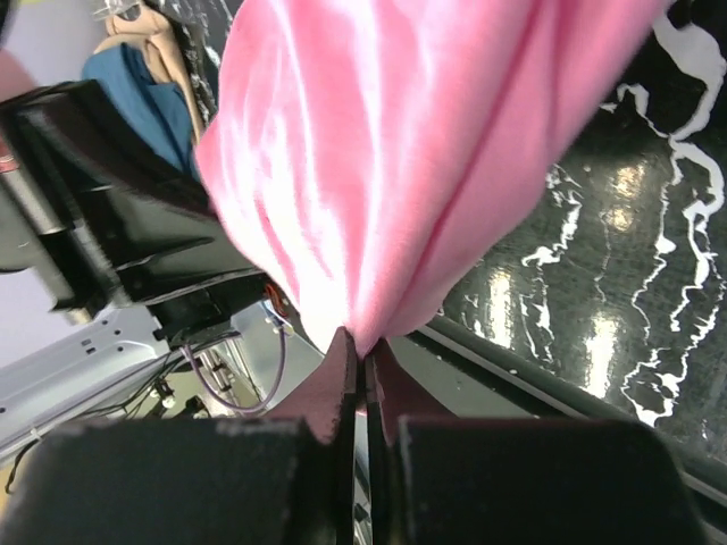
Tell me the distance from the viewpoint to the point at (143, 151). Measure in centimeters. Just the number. 21.8
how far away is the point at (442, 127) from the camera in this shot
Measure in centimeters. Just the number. 11.6
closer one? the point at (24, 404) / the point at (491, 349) point at (491, 349)
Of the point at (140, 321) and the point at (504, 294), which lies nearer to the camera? point at (504, 294)
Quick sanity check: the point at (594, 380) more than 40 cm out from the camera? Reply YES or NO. NO
